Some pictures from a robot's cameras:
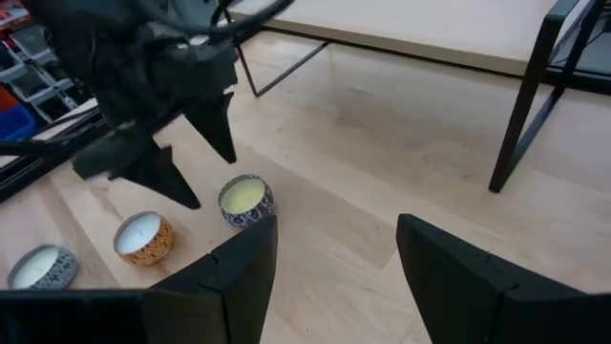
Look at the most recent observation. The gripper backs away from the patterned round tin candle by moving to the right.
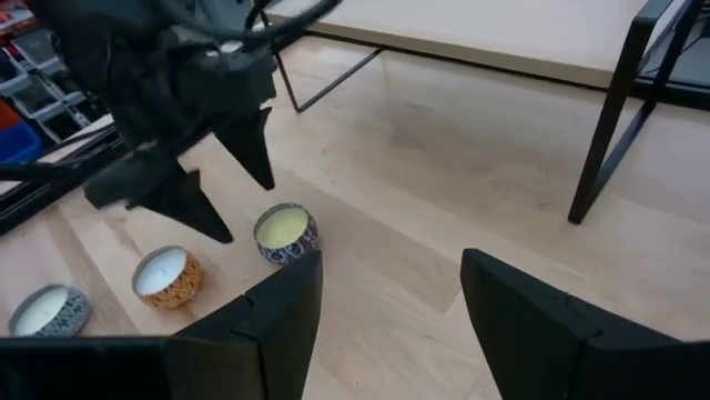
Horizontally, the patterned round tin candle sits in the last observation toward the left.
